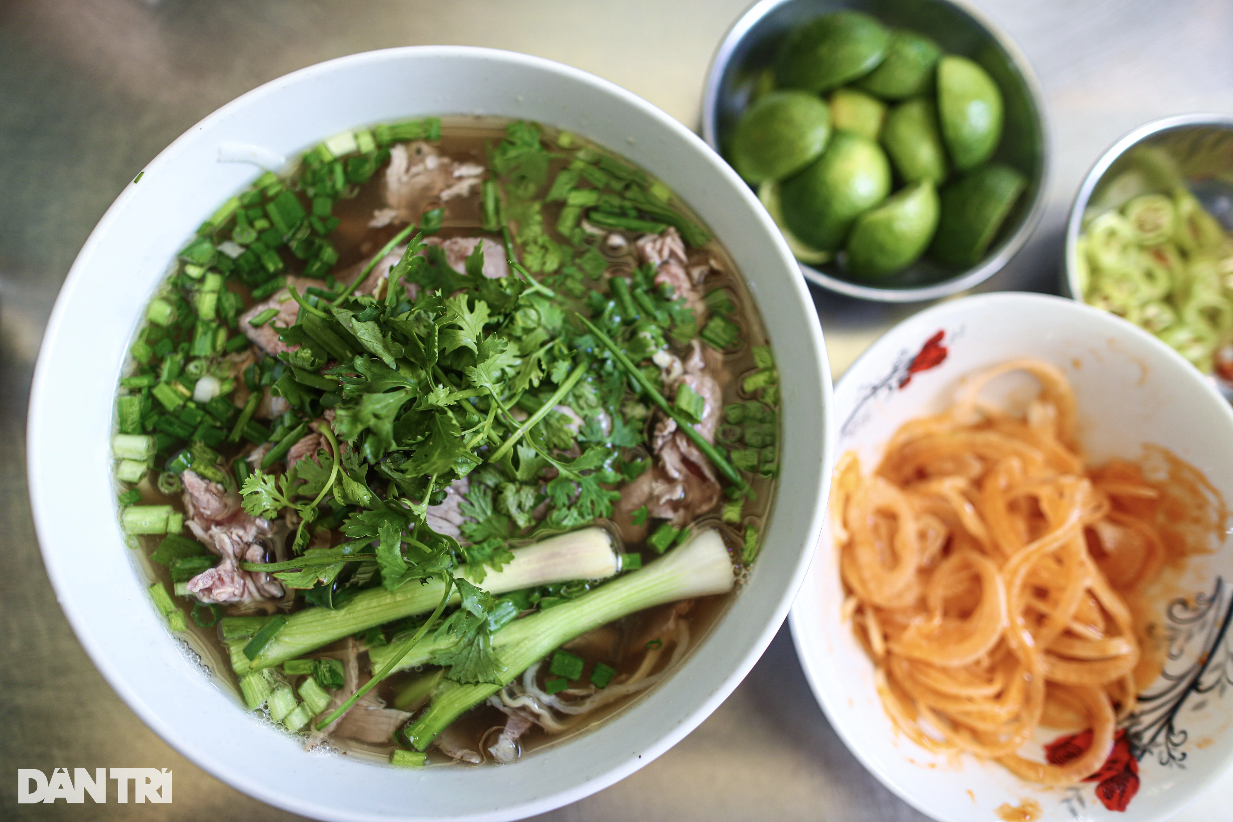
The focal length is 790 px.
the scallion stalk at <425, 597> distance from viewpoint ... 16.6 cm.
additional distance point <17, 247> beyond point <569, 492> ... 6.8 cm.
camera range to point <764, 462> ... 17.8 cm.
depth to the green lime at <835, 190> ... 21.8 cm.
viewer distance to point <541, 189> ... 19.1 cm.
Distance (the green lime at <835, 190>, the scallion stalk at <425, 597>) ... 15.1 cm.
